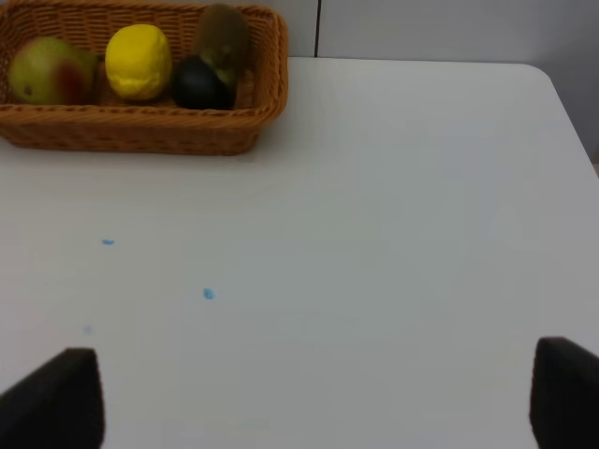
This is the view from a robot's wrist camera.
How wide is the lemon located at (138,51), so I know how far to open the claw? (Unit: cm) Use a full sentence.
The estimated width of the lemon located at (138,51) is 6.2 centimetres.
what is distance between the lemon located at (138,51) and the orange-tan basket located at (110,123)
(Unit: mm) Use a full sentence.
The lemon located at (138,51) and the orange-tan basket located at (110,123) sit about 95 millimetres from each other.
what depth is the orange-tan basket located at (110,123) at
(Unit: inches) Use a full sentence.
The range from the camera to the orange-tan basket located at (110,123) is 19.1 inches.
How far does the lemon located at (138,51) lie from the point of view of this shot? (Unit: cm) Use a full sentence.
The lemon located at (138,51) lies at roughly 53.9 centimetres from the camera.
